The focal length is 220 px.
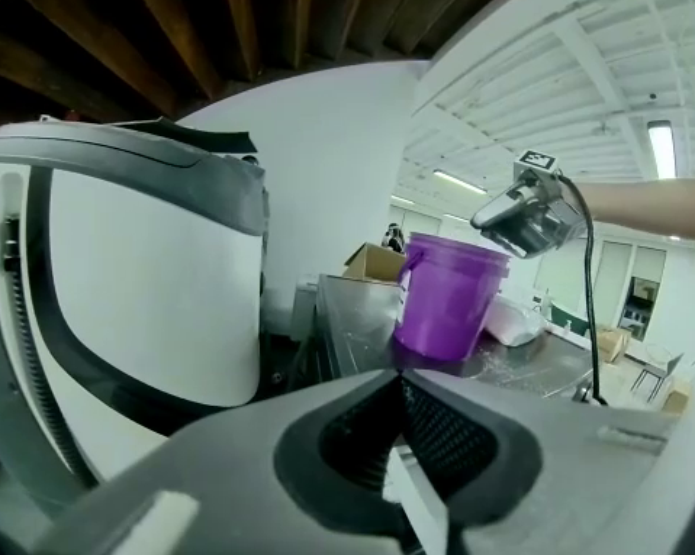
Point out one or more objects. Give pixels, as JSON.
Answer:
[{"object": "washing machine", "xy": [148, 278]}]

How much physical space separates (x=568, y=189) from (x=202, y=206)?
508 millimetres

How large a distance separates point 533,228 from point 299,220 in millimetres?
1413

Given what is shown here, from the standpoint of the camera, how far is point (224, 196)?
0.882 ft

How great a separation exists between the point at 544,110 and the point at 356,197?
201.1 centimetres

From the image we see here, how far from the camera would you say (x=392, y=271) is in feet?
3.620

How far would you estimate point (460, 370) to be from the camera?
10.05 inches

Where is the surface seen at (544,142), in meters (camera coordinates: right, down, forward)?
(2.206, -1.569, 1.599)

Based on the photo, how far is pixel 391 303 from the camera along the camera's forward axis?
0.501m

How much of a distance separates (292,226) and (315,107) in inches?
32.16

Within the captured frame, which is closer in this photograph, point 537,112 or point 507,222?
point 507,222

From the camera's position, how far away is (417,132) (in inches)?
101.23

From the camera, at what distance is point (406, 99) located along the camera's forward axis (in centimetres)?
136.1

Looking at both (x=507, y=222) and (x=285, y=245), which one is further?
(x=285, y=245)

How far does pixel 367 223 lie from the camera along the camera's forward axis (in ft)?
5.371

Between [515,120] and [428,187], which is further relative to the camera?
[428,187]

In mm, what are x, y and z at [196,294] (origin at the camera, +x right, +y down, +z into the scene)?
(-193, 24, 265)

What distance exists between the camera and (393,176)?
1.573 m
